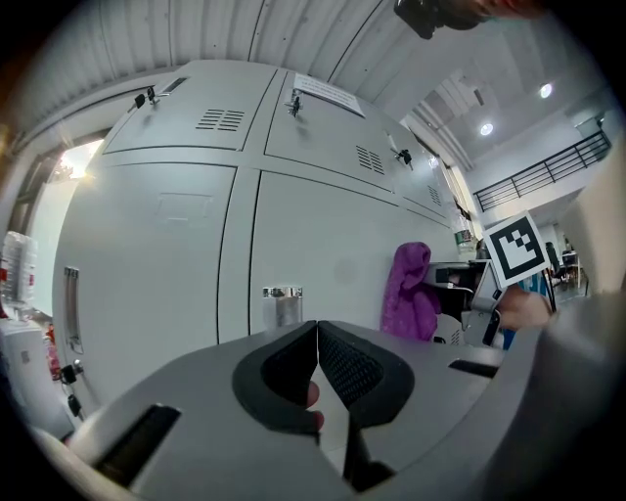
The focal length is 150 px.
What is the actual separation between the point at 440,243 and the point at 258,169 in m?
0.443

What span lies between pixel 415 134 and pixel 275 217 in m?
5.148

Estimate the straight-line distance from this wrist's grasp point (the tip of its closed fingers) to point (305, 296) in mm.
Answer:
54

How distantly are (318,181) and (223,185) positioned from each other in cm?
12.8

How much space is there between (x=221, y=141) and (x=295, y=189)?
0.431 feet

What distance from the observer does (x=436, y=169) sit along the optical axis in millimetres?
643

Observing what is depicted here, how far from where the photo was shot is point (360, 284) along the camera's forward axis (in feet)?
0.632

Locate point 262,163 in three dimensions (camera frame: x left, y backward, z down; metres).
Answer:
(0.069, -0.177, -0.116)

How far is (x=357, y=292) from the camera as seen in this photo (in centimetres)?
18.8

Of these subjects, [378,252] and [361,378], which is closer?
[361,378]

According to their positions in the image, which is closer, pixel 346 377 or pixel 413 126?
pixel 346 377

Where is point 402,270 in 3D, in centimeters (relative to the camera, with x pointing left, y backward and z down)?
(-12.5, -18.9, 2.9)

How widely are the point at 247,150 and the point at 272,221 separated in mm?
115

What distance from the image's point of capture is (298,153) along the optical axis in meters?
0.205

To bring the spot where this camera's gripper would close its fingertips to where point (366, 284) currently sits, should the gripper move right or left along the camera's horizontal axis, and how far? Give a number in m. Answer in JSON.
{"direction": "right", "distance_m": 0.065}

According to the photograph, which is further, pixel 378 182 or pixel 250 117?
pixel 378 182

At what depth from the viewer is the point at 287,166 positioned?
19.0cm

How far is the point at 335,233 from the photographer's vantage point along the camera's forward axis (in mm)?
195

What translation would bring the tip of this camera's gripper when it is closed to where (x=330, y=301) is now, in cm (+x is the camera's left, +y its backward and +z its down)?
(-1.2, -6.0, 0.9)

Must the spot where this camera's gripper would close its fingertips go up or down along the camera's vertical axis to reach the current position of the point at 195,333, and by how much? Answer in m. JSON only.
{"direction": "down", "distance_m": 0.028}

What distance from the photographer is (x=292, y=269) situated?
163mm

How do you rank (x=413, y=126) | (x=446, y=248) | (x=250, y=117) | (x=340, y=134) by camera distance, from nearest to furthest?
(x=250, y=117) < (x=340, y=134) < (x=446, y=248) < (x=413, y=126)

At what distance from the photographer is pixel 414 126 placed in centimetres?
281.4

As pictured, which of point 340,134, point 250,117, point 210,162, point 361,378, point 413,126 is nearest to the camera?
point 361,378

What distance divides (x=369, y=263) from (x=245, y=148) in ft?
0.795

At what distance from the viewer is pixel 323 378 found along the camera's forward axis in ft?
0.478

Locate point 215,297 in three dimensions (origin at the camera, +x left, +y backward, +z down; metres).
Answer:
(0.096, -0.126, 0.047)
